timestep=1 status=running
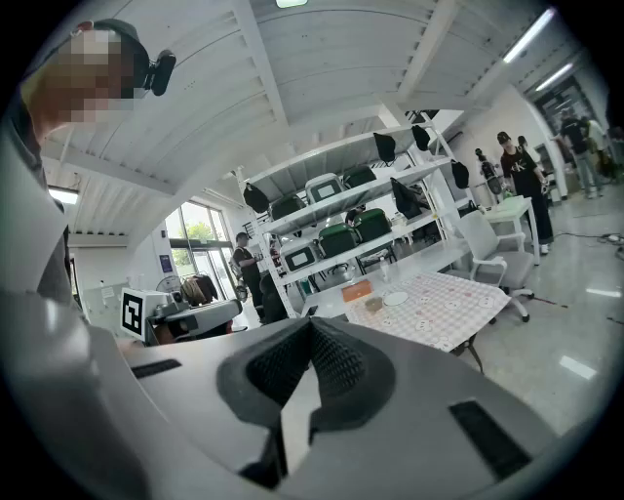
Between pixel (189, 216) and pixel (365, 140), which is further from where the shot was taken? Comparing pixel (365, 140) with pixel (189, 216), the object at greater depth is pixel (189, 216).
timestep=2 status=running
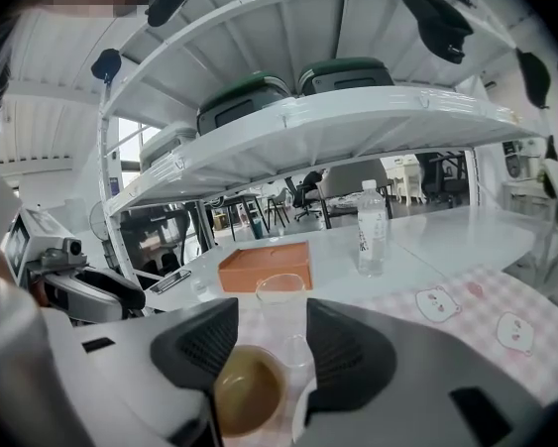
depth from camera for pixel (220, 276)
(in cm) The z-distance from the camera to pixel (220, 276) is 37.5 cm.
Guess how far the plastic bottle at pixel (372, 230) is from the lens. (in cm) The z-distance from the camera to the plastic bottle at pixel (372, 230) is 29.6 cm.
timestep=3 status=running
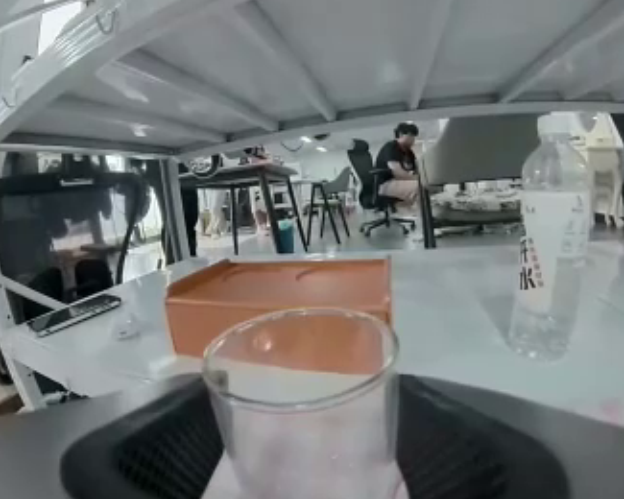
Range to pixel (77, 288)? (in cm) From where the picture was taken, pixel (77, 288) is about 74.8 cm away.
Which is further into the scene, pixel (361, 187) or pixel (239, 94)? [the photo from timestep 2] Measured from the camera, the farther of pixel (361, 187) and pixel (239, 94) is pixel (361, 187).
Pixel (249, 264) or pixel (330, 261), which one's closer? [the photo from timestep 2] Measured from the camera, the closer of pixel (330, 261) and pixel (249, 264) is pixel (249, 264).
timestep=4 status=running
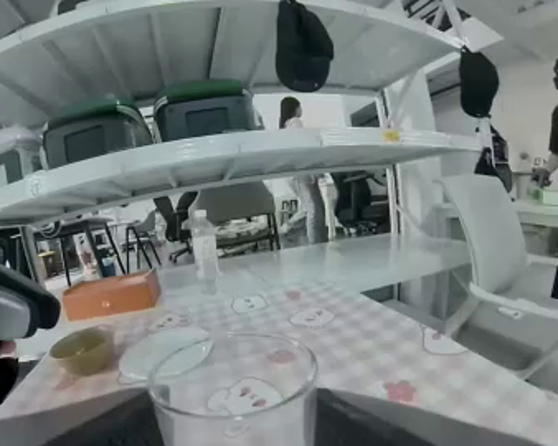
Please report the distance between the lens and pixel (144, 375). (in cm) Along the camera's viewing axis, pixel (144, 375) is 27.8 cm out.
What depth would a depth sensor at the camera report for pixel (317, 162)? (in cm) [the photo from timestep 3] Measured from the camera, pixel (317, 162) is 357.8 cm away.
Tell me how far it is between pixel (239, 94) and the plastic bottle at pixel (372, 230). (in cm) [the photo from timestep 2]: Measured in 3D, the distance from pixel (239, 94) to the plastic bottle at pixel (372, 230) is 48.0 cm.
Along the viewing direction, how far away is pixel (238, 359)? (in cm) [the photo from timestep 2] The z-distance from the camera to pixel (238, 359) is 14.8 cm.
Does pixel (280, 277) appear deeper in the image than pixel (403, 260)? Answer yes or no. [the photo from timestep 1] No
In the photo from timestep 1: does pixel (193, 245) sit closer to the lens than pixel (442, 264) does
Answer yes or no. No
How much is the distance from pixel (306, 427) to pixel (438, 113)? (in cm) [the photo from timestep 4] The vector from pixel (306, 427) to pixel (438, 113) has a length of 552.9 cm.
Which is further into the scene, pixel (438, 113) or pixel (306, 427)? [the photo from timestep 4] Between pixel (306, 427) and pixel (438, 113), the one that lies farther from the camera is pixel (438, 113).
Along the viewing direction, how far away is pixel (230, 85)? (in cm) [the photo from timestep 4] The distance from the camera to pixel (230, 85) comes out to 70.5 cm.
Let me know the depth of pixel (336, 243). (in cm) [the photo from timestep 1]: The camera depth at pixel (336, 243) is 118.0 cm.
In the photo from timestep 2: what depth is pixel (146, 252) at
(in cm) Along the camera's viewing axis, pixel (146, 252) is 65.1 cm out.
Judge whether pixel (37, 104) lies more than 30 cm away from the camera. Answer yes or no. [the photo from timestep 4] Yes
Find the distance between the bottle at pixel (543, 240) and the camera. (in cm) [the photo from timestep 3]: The depth of the bottle at pixel (543, 240) is 20.9 cm.
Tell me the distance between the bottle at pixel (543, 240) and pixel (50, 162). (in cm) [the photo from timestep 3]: The distance separating the bottle at pixel (543, 240) and pixel (50, 162) is roughly 95.0 cm.
